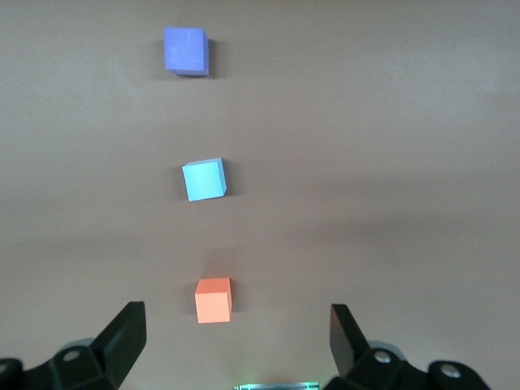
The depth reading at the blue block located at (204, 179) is 53.1 cm.
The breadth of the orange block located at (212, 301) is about 6.9 cm.
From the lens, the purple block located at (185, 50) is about 48.5 cm away.
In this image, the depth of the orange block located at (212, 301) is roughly 59.0 cm.
